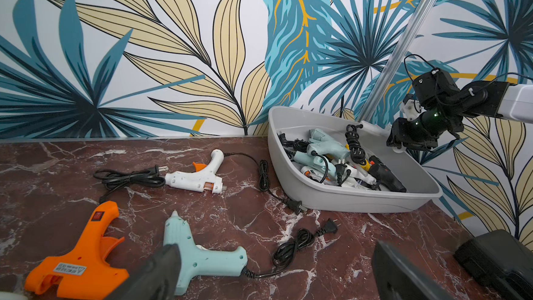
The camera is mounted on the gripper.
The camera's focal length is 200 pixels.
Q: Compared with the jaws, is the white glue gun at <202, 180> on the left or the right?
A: left
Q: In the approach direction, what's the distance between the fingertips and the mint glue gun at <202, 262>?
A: 11.1cm
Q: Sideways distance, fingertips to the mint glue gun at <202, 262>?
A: left by 10.0cm
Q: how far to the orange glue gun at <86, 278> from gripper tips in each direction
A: left by 21.5cm, down by 15.0cm, forward by 7.4cm
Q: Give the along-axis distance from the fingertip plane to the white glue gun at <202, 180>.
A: 25.1cm
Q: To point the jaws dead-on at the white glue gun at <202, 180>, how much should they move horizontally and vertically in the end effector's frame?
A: left by 14.1cm, down by 16.0cm
